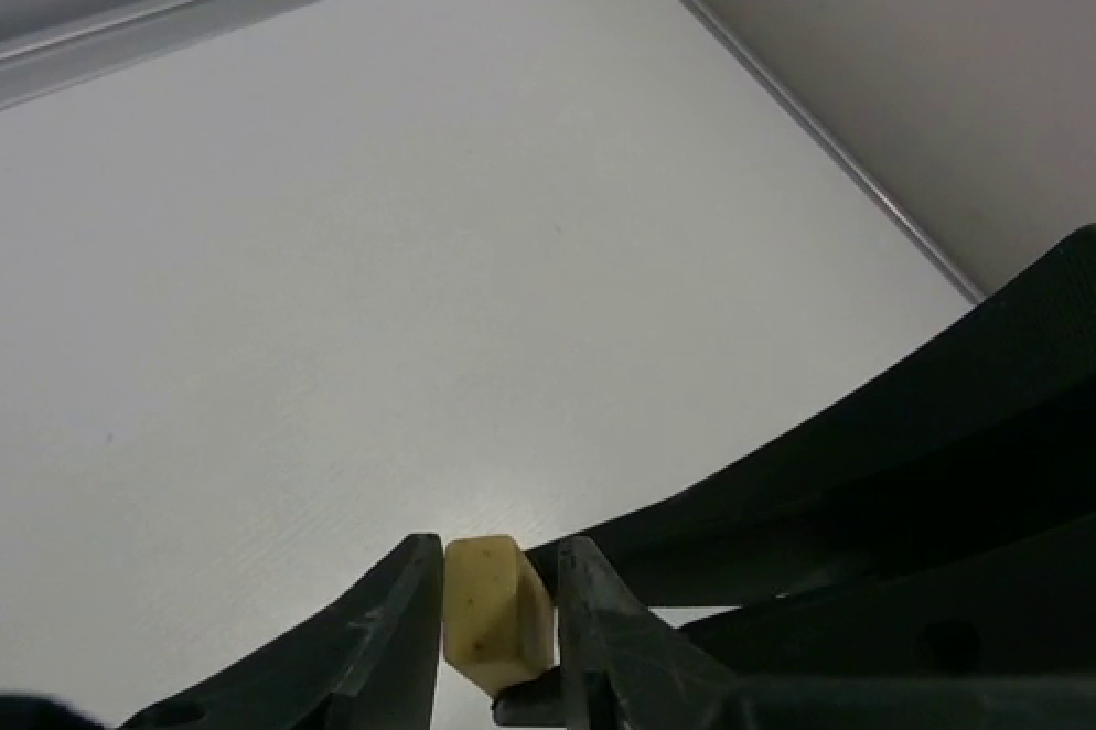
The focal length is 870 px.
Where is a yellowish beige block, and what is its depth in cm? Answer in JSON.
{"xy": [497, 612], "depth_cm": 14.4}
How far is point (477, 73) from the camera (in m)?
0.578
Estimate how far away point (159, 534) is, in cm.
38.4
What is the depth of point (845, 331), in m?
0.610
